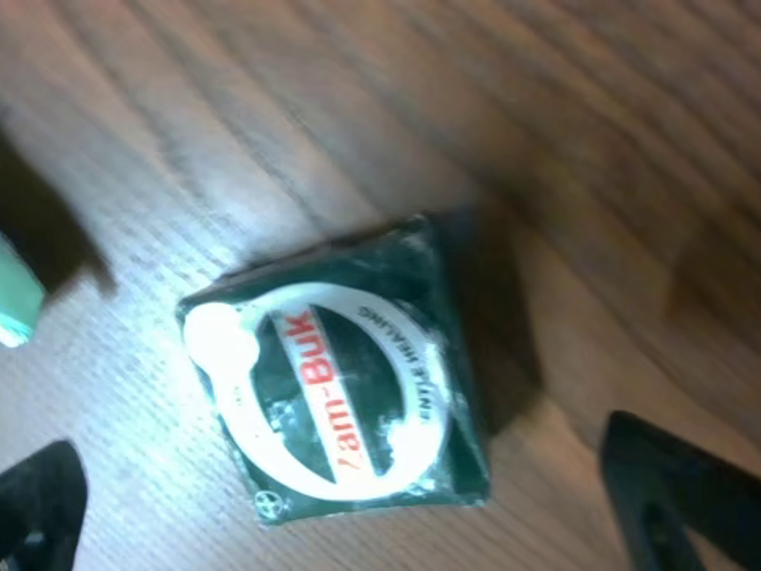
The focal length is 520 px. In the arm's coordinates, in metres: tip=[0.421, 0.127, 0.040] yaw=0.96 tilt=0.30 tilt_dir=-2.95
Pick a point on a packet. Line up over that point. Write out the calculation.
Packet: at (322, 340)
Going straight down, the gripper lands at: (349, 413)
Error right in the image ≈ -0.007 m
Error up in the image ≈ 0.017 m
Image right, in the arm's axes = (cos(yaw), sin(yaw)) = (cos(0.96), sin(0.96)) = (0.574, 0.819)
Image up, in the arm's axes = (-sin(yaw), cos(yaw)) = (-0.819, 0.574)
Move = error right × image right + error up × image up = -0.007 × (0.574, 0.819) + 0.017 × (-0.819, 0.574) = (-0.018, 0.004) m
New position = tip + move = (0.421, 0.127) + (-0.018, 0.004) = (0.403, 0.131) m
Distance to move = √((-0.018)² + 0.004²) = 0.018 m
Lined up before moving (within 0.02 m)? 0.018 < 0.02, so yes
